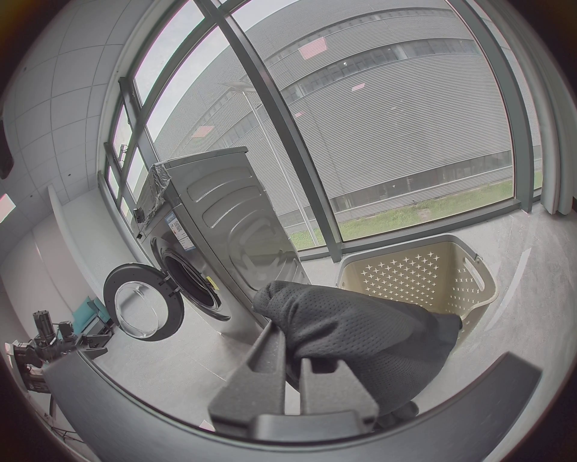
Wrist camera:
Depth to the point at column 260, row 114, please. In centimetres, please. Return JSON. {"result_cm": 82.4}
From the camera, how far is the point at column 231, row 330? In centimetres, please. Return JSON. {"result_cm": 66.3}
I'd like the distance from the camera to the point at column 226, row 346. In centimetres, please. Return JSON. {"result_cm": 74.2}
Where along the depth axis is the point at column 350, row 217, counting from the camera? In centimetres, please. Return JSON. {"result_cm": 102.0}
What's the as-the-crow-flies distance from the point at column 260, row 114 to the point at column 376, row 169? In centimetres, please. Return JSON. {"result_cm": 78.0}
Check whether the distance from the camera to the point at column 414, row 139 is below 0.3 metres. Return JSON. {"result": false}
